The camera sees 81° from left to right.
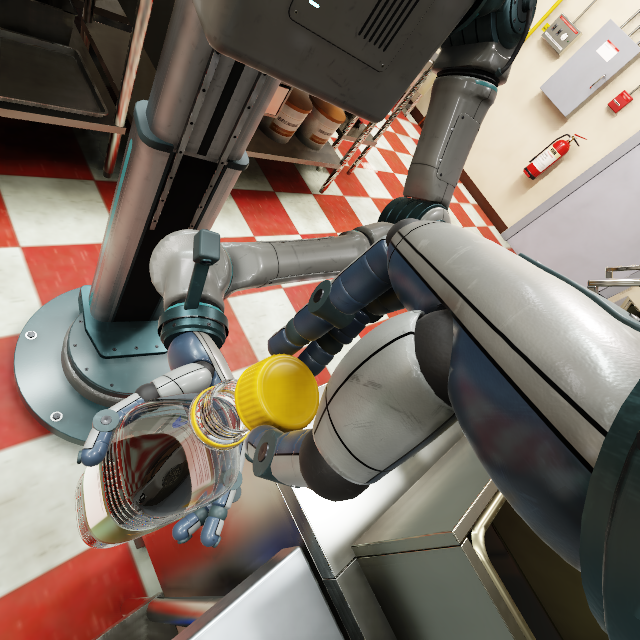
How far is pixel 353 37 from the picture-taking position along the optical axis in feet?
1.314

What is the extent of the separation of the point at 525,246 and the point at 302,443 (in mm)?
4451

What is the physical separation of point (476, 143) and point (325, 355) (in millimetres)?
4653

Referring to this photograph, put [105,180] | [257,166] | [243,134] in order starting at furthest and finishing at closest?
1. [257,166]
2. [105,180]
3. [243,134]

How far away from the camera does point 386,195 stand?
2932 millimetres

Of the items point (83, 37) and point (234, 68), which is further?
point (83, 37)

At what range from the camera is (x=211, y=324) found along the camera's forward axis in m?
0.348

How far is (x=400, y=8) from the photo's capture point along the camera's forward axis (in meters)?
0.391

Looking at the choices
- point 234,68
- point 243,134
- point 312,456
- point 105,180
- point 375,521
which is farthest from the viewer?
point 105,180

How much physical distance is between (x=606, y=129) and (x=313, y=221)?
9.894 feet

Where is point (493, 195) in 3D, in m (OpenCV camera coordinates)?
(1.870, -1.342, 4.047)

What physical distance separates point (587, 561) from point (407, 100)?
2.710 m

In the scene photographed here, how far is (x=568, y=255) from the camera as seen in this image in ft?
12.069

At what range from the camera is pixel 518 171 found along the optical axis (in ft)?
12.603

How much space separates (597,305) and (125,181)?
0.818 metres

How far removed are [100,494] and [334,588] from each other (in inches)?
10.14

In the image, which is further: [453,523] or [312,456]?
[453,523]

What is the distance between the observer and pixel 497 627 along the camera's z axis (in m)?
0.301

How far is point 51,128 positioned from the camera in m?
1.482

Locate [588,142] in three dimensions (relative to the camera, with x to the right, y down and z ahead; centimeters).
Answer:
(244.2, -161.4, 341.4)

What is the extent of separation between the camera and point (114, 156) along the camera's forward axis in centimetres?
143.6

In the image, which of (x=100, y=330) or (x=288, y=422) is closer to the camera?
(x=288, y=422)

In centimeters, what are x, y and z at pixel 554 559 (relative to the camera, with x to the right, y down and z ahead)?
(39.4, 40.3, 63.1)
